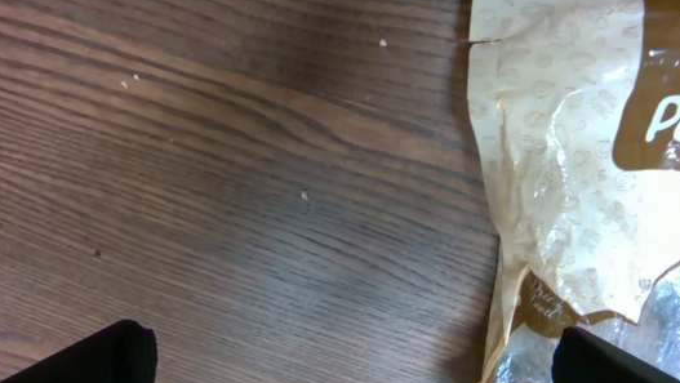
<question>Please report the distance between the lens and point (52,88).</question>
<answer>Roughly 16.6 centimeters from the viewpoint.</answer>
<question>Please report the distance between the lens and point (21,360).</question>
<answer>Roughly 22.7 centimeters from the viewpoint.</answer>
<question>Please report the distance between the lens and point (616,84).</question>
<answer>Roughly 11.1 centimeters from the viewpoint.</answer>
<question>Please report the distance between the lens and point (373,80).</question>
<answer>Roughly 14.5 centimeters from the viewpoint.</answer>
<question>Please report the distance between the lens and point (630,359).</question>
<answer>Roughly 7.5 centimeters from the viewpoint.</answer>
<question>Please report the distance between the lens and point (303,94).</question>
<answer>Roughly 15.1 centimeters from the viewpoint.</answer>
